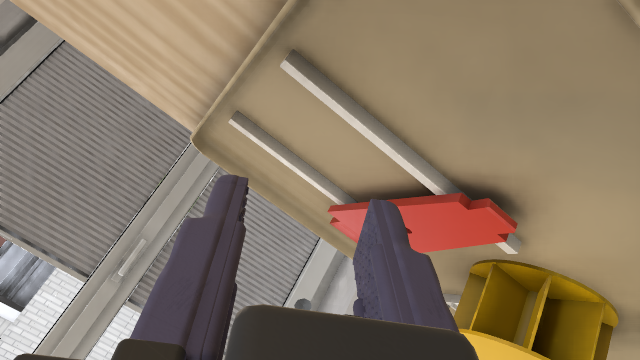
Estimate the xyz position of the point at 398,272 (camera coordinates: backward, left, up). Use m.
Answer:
(-0.118, -0.021, -0.025)

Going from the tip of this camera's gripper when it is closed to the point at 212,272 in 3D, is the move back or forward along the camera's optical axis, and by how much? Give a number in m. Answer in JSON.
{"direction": "back", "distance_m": 0.054}

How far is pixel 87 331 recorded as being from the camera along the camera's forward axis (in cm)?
133.5

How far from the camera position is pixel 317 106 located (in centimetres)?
25.1

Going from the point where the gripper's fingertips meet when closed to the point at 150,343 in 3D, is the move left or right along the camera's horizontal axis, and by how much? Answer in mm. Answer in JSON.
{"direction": "left", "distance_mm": 26}

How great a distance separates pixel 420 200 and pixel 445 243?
0.045 metres

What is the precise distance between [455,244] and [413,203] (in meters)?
0.044

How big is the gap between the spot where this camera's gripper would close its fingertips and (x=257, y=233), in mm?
1538

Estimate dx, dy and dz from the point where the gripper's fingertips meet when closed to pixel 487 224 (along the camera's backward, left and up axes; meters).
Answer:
(-0.082, -0.098, -0.010)

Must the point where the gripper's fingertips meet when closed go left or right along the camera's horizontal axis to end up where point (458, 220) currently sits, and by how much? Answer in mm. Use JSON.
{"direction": "right", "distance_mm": 86}

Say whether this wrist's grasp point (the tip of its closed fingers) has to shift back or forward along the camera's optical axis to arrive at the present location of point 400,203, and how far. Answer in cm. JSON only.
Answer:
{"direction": "forward", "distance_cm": 11.7}

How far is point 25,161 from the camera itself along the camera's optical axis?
1364 mm

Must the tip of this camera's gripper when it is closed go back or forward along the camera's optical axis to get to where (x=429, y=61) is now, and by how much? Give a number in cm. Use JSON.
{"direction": "forward", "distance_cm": 2.3}

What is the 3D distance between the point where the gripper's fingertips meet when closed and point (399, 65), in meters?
0.084

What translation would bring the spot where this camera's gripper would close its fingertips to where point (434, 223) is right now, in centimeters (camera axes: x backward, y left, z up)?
(-11.2, -7.7, -1.2)

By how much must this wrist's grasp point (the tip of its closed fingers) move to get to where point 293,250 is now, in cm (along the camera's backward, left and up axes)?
(-156.0, 9.9, -26.4)

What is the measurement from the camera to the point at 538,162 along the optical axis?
0.200m

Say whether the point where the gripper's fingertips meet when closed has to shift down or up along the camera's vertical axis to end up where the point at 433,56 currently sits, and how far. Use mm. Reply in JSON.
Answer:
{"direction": "up", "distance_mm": 65}

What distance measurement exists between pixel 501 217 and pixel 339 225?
0.499 ft

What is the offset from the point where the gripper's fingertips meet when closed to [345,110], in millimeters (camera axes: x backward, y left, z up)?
(-67, -19, 51)
